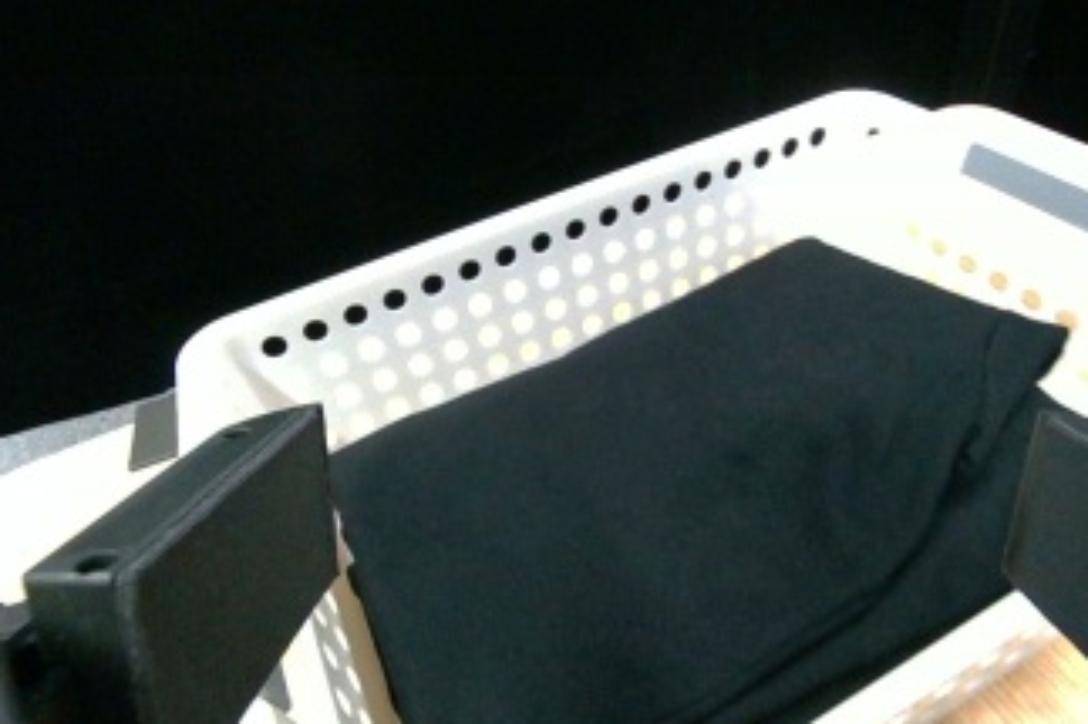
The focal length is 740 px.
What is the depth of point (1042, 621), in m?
0.144
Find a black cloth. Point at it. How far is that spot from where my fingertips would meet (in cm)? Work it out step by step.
Where the fingertips would meet: at (652, 446), depth ≈ 11.2 cm
Black cloth: at (634, 527), depth ≈ 22.4 cm
Forward = object depth − fingertip depth = 22.4 − 11.2 = 11.2 cm
Right of the fingertips ≈ 0.3 cm
Down from the fingertips ≈ 3.1 cm
Straight-line distance = √(forward² + right² + down²) = √(11.2² + 0.3² + 3.1²) = 11.6 cm
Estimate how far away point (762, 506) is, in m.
0.220
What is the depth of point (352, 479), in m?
0.250
